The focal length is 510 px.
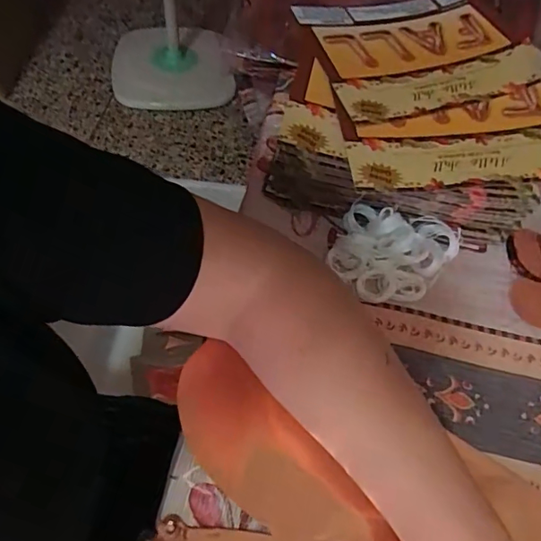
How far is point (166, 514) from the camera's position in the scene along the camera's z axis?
315 millimetres

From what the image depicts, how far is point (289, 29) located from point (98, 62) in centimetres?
130.7

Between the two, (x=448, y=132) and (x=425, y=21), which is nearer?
(x=448, y=132)

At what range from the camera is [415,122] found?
1.354 feet

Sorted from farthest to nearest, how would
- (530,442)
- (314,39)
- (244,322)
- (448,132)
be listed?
(314,39) > (448,132) > (530,442) > (244,322)

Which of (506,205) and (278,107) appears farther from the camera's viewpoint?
(278,107)

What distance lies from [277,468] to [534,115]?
1.121ft

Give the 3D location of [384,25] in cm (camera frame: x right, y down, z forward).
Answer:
(10.6, -22.7, 47.4)

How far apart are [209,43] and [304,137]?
1184 mm

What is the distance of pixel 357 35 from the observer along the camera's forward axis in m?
0.467

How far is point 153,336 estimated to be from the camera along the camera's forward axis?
41.89 inches

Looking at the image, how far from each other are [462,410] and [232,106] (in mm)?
1258

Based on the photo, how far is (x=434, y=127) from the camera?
411 mm

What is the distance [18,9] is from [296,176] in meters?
1.524

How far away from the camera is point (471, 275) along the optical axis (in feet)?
1.368

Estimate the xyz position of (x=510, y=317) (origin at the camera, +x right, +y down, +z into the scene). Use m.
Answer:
(0.188, 0.037, 0.401)

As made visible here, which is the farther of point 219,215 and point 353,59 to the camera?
point 353,59

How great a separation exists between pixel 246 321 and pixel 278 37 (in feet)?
1.005

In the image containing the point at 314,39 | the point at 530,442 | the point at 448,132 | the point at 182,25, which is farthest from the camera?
the point at 182,25

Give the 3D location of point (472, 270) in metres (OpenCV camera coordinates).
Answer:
(0.166, 0.000, 0.419)

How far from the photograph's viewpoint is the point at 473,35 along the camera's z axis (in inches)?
18.43

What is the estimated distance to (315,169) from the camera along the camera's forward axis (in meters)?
0.391

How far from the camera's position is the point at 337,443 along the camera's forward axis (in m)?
0.309
